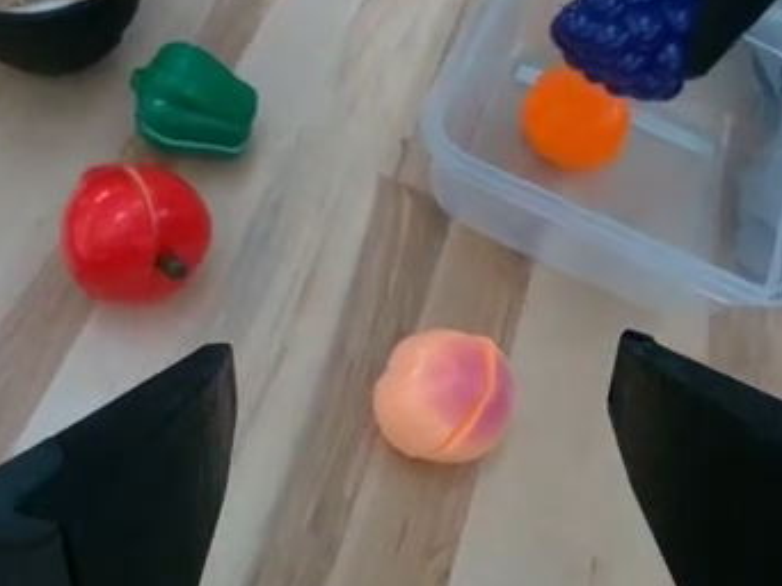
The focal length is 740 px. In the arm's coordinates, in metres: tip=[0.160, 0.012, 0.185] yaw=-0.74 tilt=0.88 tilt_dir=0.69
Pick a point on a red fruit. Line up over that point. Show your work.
Red fruit: at (138, 216)
Going straight down, the gripper lands at: (291, 551)
Error right in the picture: about -0.068 m
Error up in the picture: about 0.111 m
Picture right, in the arm's axes = (cos(yaw), sin(yaw)) = (cos(-0.74), sin(-0.74)) = (0.738, -0.674)
Picture up, in the arm's axes = (-sin(yaw), cos(yaw)) = (0.674, 0.738)
Move = error right * picture right + error up * picture up = -0.068 * (0.738, -0.674) + 0.111 * (0.674, 0.738) = (0.025, 0.128) m
New position = tip + move = (0.160, 0.012) + (0.025, 0.128) = (0.185, 0.140) m
Length of the move = sqrt(0.025^2 + 0.128^2) = 0.130 m
Lined up before the move (within 0.02 m)? 0.130 >= 0.02, so no
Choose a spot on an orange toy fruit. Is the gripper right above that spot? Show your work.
Orange toy fruit: at (447, 385)
Going straight down, the gripper lands at: (291, 551)
Error right in the picture: about 0.051 m
Error up in the picture: about 0.054 m
Picture right, in the arm's axes = (cos(yaw), sin(yaw)) = (cos(-0.74), sin(-0.74)) = (0.738, -0.674)
Picture up, in the arm's axes = (-sin(yaw), cos(yaw)) = (0.674, 0.738)
Move = error right * picture right + error up * picture up = 0.051 * (0.738, -0.674) + 0.054 * (0.674, 0.738) = (0.074, 0.005) m
New position = tip + move = (0.160, 0.012) + (0.074, 0.005) = (0.234, 0.017) m
Length of the move = sqrt(0.074^2 + 0.005^2) = 0.074 m
Lined up (within 0.02 m)? 0.074 >= 0.02, so no
